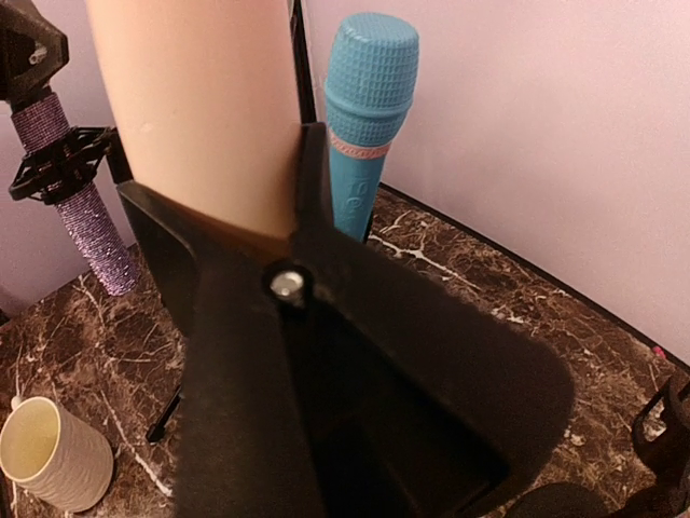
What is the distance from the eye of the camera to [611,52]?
25.6 cm

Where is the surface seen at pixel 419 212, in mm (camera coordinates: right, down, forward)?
(133, -75, 565)

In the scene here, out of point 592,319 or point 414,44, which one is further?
point 592,319

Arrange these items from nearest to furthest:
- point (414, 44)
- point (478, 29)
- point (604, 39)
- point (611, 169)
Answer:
1. point (414, 44)
2. point (604, 39)
3. point (611, 169)
4. point (478, 29)

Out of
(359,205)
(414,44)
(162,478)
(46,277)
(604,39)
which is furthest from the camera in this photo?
(46,277)

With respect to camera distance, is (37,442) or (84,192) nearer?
(84,192)

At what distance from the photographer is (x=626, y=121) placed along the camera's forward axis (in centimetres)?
28.1

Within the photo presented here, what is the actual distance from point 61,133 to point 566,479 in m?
0.494

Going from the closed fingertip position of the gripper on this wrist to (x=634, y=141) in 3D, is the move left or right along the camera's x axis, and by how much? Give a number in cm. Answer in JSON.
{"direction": "right", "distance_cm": 31.2}

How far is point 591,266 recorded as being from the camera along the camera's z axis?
39.4cm

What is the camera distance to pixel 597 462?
0.253 meters

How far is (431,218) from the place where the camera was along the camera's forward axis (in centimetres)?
55.1

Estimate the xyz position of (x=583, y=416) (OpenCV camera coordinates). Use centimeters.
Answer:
(25.1, 15.7, 29.1)

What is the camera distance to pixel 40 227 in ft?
1.590

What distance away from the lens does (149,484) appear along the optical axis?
0.204ft

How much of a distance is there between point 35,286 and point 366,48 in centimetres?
68.7

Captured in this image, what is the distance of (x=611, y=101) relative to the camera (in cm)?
28.4

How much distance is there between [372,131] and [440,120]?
370 millimetres

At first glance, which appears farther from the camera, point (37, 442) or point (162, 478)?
point (37, 442)

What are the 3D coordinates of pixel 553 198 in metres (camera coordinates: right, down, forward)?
(0.273, -0.077, 0.402)

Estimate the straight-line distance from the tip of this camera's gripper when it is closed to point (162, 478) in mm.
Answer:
48

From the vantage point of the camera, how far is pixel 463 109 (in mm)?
448

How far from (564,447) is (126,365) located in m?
0.491

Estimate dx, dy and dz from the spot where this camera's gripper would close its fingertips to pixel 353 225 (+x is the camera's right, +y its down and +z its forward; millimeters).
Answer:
(12, -76, 157)

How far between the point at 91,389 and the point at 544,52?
0.657 meters

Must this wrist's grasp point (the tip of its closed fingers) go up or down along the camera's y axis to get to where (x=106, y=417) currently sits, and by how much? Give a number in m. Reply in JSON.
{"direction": "down", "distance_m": 0.126}

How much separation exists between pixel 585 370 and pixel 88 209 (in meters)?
0.503
